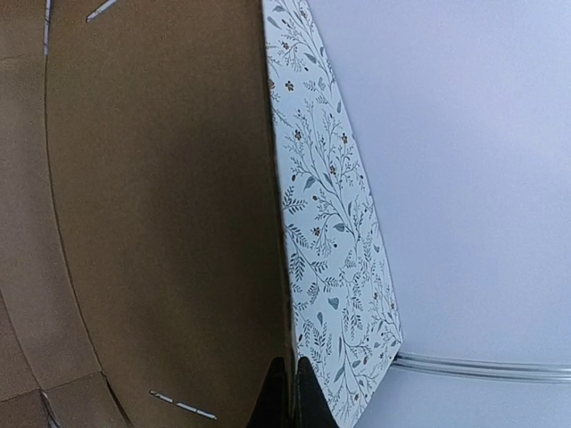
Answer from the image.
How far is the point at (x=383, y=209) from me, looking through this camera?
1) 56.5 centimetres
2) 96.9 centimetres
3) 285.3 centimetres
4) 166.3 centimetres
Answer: 1) 56.5 centimetres
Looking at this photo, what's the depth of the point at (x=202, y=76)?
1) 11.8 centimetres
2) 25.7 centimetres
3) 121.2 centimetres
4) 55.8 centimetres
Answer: 1) 11.8 centimetres
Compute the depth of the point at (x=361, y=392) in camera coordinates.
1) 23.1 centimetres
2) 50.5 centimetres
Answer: 2) 50.5 centimetres
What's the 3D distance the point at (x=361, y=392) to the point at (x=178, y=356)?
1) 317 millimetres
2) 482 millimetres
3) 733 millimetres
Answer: 2) 482 millimetres
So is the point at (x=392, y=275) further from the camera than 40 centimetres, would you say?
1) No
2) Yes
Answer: 2) Yes
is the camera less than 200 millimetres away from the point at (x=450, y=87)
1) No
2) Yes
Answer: 1) No
